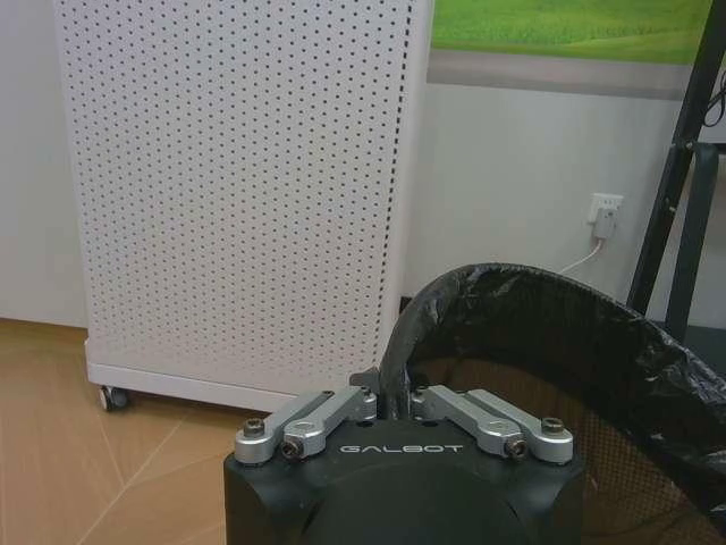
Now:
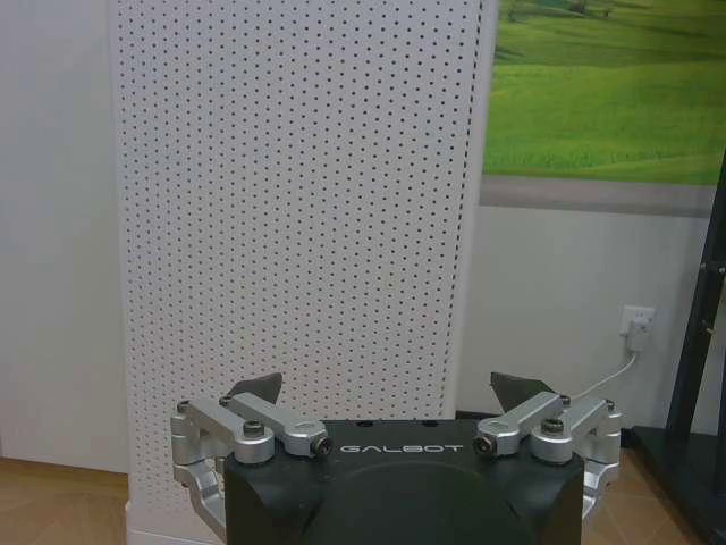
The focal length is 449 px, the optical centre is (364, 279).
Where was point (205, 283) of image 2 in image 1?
[151, 99]
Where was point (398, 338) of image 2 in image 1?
[346, 155]
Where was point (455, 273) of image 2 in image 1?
[403, 83]
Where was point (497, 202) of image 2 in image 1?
[471, 81]
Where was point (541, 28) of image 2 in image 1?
out of view
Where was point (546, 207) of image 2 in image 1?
[521, 87]
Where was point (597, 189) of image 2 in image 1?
[574, 67]
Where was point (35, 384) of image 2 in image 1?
out of view
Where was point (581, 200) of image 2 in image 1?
[557, 80]
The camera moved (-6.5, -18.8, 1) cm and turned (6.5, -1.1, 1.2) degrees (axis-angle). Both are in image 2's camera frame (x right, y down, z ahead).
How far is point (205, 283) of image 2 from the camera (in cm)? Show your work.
Match in image 1: (151, 99)
Lens distortion: small
With the camera's turn undone = (151, 99) rotated by (-6.5, 1.1, -1.2) degrees = (166, 161)
Shift in y = 161 - 283 = -122 px
Pixels from centre = 161 - 279 = -118 px
Depth = (focal length * move down - pixels from centre * move ahead) / shift = (449 * (-18.8) - (-118) * 1) / (-122) = (-8441.2 - (-118)) / (-122) = -8323.2 / (-122) = 68.2 cm
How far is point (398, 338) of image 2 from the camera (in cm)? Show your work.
Match in image 1: (346, 155)
Lens distortion: small
With the camera's turn undone = (346, 155) rotated by (-6.5, 1.1, -1.2) degrees = (353, 209)
Shift in y = 209 - 338 = -129 px
Pixels from centre = 209 - 279 = -70 px
Depth = (focal length * move down - pixels from centre * move ahead) / shift = (449 * (-18.8) - (-70) * 1) / (-129) = (-8441.2 - (-70)) / (-129) = -8371.2 / (-129) = 64.9 cm
